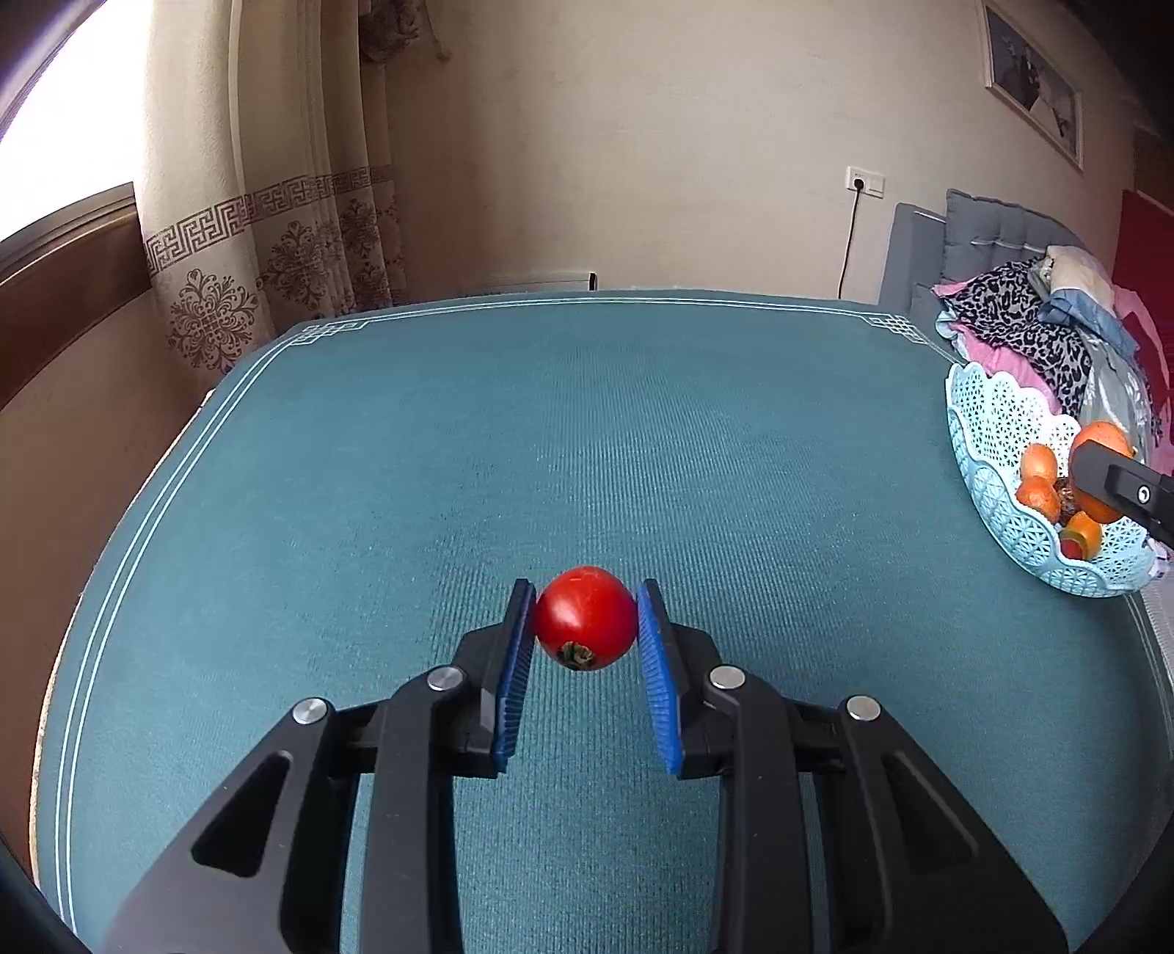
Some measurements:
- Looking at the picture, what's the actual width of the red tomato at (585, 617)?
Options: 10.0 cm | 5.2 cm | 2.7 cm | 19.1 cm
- 2.7 cm
